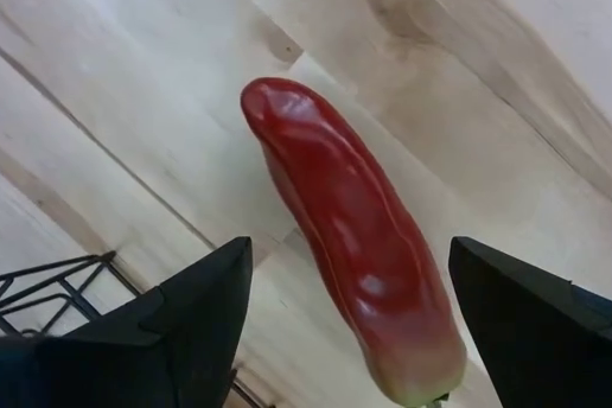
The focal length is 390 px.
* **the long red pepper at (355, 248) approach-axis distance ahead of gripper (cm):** 1.2
